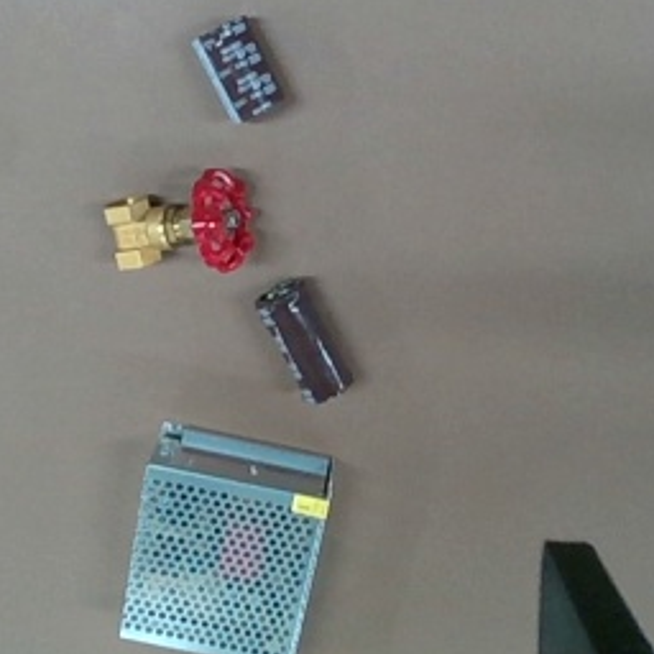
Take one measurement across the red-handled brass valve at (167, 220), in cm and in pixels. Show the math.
Physical size ≈ 7.5 cm
Edge pixels: (106, 220), (251, 220)
Apparent size = 251 - 106 = 145 px
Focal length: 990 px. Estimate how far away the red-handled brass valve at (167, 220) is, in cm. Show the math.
Distance = focal length * physical size / apparent size = 990 * 7.5 / 145 = 51.2 cm
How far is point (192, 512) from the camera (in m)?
0.536
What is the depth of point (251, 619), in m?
0.553
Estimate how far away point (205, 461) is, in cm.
54.0
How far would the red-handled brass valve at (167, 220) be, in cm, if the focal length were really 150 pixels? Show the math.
Distance = focal length * physical size / apparent size = 150 * 7.5 / 145 = 7.8 cm
